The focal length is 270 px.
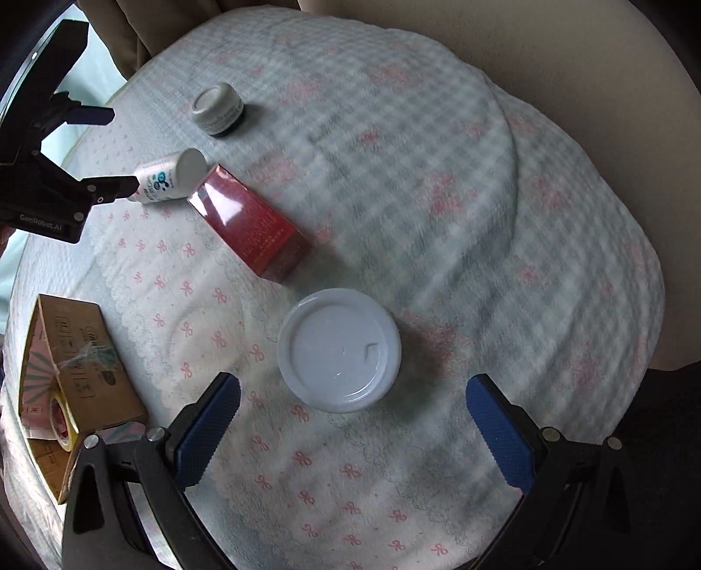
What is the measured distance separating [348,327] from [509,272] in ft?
0.428

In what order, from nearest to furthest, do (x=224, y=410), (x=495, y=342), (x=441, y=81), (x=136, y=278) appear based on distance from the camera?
(x=224, y=410) → (x=495, y=342) → (x=441, y=81) → (x=136, y=278)

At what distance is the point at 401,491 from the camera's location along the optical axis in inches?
6.65

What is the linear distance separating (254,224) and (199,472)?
0.505 feet

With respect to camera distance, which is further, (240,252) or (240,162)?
(240,162)

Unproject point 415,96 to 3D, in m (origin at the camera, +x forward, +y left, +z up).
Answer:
(0.204, -0.064, 0.201)

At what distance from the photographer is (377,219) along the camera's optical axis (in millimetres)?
196

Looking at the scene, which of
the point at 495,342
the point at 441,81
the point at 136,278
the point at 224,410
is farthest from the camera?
the point at 136,278

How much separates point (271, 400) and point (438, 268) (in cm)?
16.0

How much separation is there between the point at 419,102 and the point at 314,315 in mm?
226

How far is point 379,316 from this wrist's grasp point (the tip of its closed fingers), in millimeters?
33

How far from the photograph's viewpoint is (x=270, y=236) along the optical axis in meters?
0.170

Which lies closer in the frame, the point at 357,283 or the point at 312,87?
the point at 357,283

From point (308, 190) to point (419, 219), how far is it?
3.62 inches

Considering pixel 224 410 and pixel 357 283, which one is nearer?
pixel 224 410

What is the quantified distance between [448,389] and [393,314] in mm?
66

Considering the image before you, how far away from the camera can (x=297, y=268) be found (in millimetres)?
203

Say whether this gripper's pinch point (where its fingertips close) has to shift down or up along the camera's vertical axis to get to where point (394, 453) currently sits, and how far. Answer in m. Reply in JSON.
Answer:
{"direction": "down", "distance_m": 0.076}

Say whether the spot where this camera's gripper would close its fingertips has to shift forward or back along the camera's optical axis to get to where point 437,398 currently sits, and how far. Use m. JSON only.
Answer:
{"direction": "forward", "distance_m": 0.044}

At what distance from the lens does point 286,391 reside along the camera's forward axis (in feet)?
0.634

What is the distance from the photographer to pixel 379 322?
13.8cm

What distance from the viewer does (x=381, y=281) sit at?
190 mm

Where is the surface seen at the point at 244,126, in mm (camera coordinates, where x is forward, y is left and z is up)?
(222, 112, 183)

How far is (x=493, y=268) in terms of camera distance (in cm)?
17.7

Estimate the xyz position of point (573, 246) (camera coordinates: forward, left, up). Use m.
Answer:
(0.173, -0.196, 0.048)

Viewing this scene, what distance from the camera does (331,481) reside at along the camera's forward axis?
17.7cm

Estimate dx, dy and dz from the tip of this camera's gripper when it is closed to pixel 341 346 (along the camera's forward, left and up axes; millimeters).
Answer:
(12, 6, 12)
